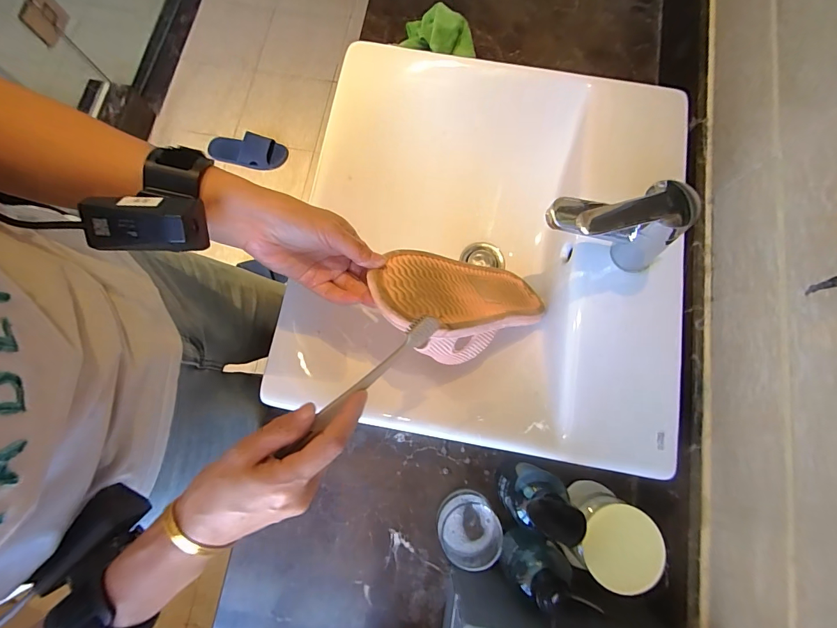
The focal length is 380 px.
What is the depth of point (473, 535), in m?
0.42
